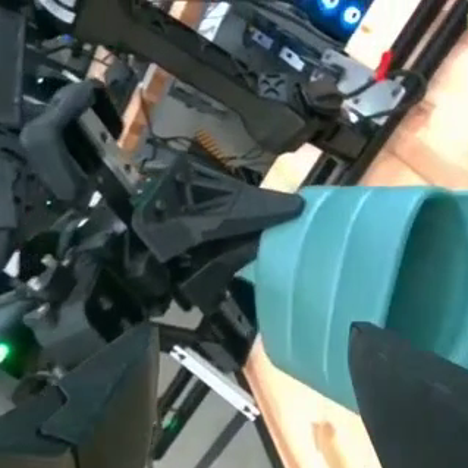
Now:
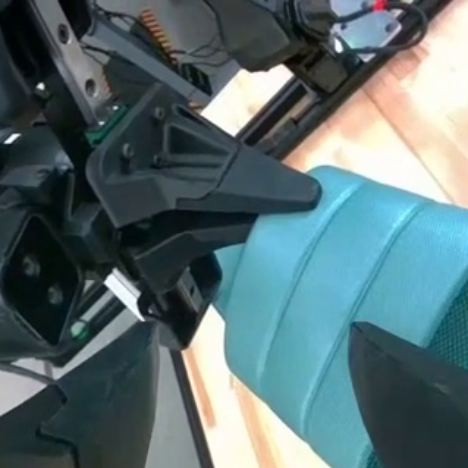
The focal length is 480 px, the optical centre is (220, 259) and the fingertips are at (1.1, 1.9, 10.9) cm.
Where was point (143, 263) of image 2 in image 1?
[189, 290]
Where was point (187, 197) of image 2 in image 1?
[208, 229]
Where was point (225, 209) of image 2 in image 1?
[236, 231]
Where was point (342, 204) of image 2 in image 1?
[319, 207]
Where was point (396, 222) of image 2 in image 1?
[356, 209]
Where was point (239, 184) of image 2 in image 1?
[243, 210]
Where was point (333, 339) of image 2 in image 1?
[328, 312]
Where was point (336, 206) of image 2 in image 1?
[315, 209]
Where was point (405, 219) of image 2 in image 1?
[362, 205]
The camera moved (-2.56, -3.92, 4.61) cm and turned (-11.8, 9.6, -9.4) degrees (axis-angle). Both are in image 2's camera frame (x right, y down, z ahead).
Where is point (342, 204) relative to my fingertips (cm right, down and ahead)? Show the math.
Same point in image 1: (319, 207)
Lens distortion: small
Corrected for the turn = (319, 207) rotated by (11.8, -9.6, 9.4) degrees = (255, 117)
Shift in x = 255 − 342 = -87 px
Pixels from centre = 255 − 220 = 35 px
Depth = (focal length × move right − pixels from centre × move ahead) ÷ shift = (480 × (-2.56) − 35 × 4.61) ÷ (-87) = (-1228.8 − 161.35) ÷ (-87) = -1390.15 ÷ (-87) = 16.0 cm
Right of the camera = (x − centre x) × depth ÷ focal length = (342 − 220) × 16.0 ÷ 480 = 4.1 cm
Down from the camera = (y − centre y) × depth ÷ focal length = (204 − 259) × 16.0 ÷ 480 = -1.8 cm
Offset = (right, down, depth) − fingertips = (4.1, -1.8, 16.0) − (1.1, 1.9, 10.9) = (3.0, -3.7, 5.1) cm
Would closing now pinch that exact spot? no
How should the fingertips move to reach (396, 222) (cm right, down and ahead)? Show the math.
Same point in image 1: (356, 209)
Lens distortion: small
Corrected for the turn = (356, 209) rotated by (11.8, -9.6, 9.4) degrees = (290, 126)
Shift in x = 290 − 396 = -106 px
Pixels from centre = 290 − 220 = 70 px
Depth = (focal length × move right − pixels from centre × move ahead) ÷ shift = (480 × (-2.56) − 70 × 4.61) ÷ (-106) = (-1228.8 − 322.7) ÷ (-106) = -1551.5 ÷ (-106) = 14.6 cm
Right of the camera = (x − centre x) × depth ÷ focal length = (396 − 220) × 14.6 ÷ 480 = 5.4 cm
Down from the camera = (y − centre y) × depth ÷ focal length = (222 − 259) × 14.6 ÷ 480 = -1.1 cm
Offset = (right, down, depth) − fingertips = (5.4, -1.1, 14.6) − (1.1, 1.9, 10.9) = (4.3, -3.0, 3.7) cm
Would closing now pinch that exact spot? no
